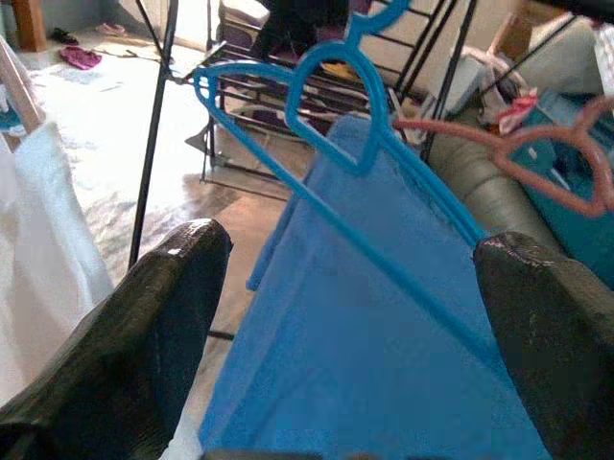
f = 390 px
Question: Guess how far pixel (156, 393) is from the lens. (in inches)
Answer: About 2.6 in.

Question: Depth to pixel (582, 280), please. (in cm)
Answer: About 7.2 cm.

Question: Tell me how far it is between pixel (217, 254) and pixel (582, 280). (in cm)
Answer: About 7.6 cm.

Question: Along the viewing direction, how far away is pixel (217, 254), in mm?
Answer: About 94 mm.

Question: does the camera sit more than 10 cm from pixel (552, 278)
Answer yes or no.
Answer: No.

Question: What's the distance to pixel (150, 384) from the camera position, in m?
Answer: About 0.063 m.

